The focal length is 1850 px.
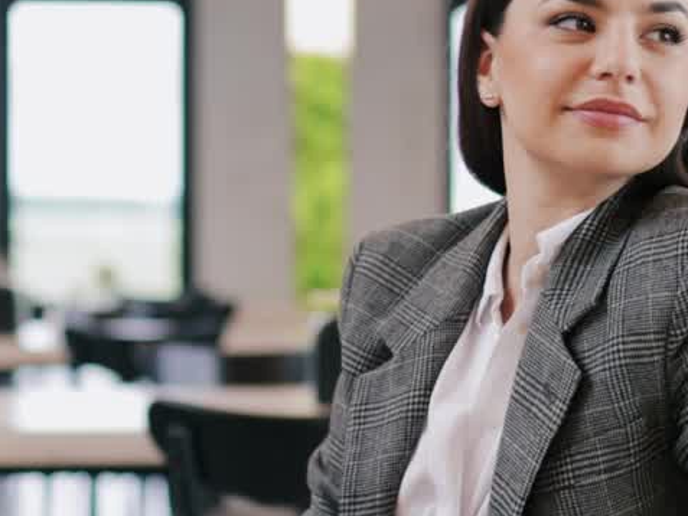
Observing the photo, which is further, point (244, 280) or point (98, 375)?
point (244, 280)

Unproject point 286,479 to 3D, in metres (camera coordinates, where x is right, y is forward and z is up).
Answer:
(-0.08, 2.53, -0.30)

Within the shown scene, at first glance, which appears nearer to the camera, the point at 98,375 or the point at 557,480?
the point at 557,480

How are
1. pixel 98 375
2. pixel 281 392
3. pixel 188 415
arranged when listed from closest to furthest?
pixel 188 415 → pixel 281 392 → pixel 98 375

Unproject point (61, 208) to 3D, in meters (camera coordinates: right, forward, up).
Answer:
(-1.50, 9.95, 0.26)

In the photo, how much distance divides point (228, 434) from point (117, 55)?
748 centimetres

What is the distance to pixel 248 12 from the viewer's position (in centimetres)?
972

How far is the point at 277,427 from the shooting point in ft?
8.25

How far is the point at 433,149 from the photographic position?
32.3 feet

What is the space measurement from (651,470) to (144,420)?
6.16 feet

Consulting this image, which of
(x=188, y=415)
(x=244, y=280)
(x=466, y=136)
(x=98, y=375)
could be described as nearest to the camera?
(x=466, y=136)

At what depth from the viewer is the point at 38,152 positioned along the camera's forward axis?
32.4 feet

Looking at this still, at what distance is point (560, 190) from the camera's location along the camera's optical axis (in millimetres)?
1622

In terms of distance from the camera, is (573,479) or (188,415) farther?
(188,415)

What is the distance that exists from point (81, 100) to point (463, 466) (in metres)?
8.44

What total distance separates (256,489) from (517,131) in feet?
3.53

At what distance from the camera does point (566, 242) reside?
154 cm

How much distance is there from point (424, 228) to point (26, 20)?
825 cm

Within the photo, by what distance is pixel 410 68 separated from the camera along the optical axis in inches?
386

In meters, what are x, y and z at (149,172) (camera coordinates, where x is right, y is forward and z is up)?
(-1.04, 9.97, 0.46)

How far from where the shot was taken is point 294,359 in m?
4.14

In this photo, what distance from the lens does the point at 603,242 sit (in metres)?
1.53

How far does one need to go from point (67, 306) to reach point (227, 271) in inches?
80.1
